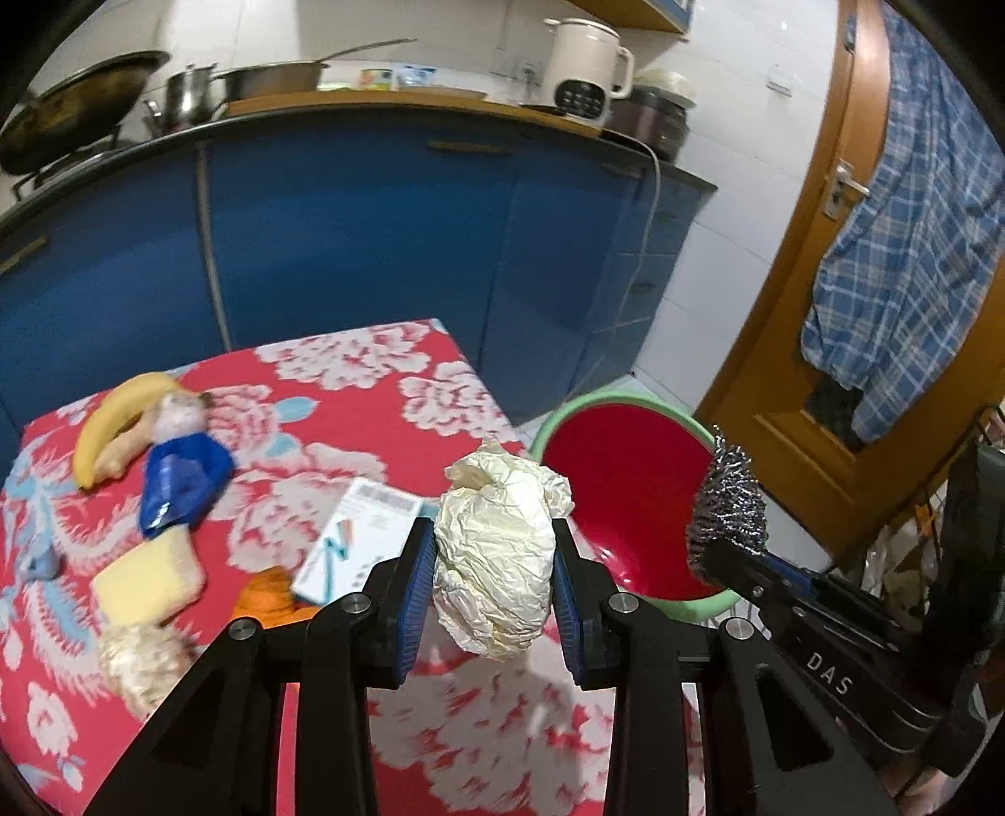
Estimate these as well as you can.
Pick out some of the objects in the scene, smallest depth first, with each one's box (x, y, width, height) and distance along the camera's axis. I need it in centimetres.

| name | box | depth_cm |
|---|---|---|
| small blue object | [394, 523, 44, 160] | 8.0 |
| orange cloth | [232, 566, 88, 62] | 16.7 |
| small blue object | [139, 432, 95, 106] | 19.9 |
| white box | [292, 478, 131, 127] | 21.9 |

